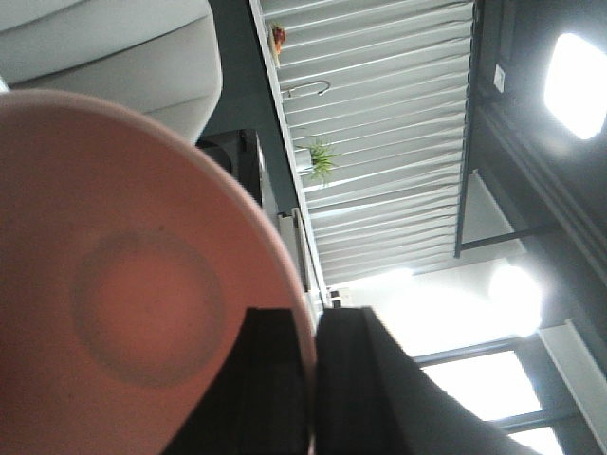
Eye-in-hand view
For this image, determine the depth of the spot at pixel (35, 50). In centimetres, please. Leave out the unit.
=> 87.4
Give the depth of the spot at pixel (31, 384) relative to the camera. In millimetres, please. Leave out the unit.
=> 159
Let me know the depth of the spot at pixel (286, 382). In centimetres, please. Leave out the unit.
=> 8.8
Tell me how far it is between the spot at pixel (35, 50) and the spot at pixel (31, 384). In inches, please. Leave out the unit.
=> 35.3
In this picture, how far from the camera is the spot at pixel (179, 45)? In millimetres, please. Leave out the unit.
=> 983
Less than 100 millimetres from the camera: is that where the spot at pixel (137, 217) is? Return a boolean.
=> false
